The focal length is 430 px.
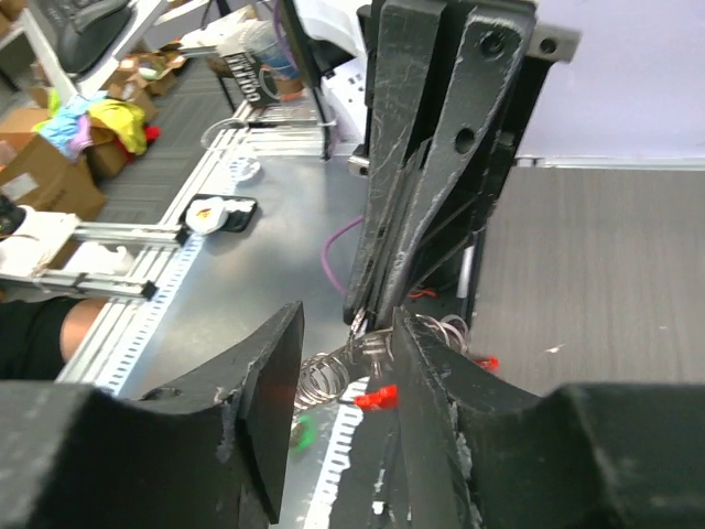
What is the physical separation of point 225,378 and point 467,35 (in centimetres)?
13.1

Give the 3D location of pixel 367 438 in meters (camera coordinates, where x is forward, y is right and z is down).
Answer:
(0.504, 0.015, 0.204)

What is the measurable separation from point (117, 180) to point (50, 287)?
193.5cm

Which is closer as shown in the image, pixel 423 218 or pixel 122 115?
pixel 423 218

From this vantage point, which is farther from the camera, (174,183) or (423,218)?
(174,183)

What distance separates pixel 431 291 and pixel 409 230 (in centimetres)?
43.4

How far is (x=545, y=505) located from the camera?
41mm

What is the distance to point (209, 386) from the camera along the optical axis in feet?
0.257

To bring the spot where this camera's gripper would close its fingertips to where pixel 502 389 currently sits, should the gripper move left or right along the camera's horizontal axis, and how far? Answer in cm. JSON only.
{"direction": "right", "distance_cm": 3.0}

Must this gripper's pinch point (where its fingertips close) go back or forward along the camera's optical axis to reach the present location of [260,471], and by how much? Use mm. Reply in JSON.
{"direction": "back", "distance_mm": 65}

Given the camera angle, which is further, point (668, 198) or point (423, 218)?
point (668, 198)

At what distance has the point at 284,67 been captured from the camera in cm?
82.9

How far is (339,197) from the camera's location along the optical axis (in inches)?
29.86

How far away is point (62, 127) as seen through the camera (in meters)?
2.296

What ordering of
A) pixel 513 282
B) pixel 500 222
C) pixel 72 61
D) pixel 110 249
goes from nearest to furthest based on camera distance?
pixel 72 61
pixel 513 282
pixel 500 222
pixel 110 249

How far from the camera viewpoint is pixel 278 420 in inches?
4.06

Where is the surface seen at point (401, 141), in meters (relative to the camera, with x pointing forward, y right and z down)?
(0.162, 0.018, -0.046)

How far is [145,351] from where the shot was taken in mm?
659

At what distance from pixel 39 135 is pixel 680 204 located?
2.427 meters

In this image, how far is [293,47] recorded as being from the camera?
1.606 ft

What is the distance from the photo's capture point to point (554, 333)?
527 mm

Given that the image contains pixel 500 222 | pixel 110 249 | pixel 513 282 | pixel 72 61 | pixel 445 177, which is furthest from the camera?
pixel 110 249

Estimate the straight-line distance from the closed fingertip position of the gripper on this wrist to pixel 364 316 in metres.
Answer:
0.019

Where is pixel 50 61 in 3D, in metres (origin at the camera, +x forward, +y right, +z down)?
(0.513, -0.366, -0.244)

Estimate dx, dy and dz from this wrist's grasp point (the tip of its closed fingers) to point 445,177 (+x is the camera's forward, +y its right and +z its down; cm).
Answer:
(1.0, 3.6, -5.0)

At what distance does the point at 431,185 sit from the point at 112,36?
1.540 ft
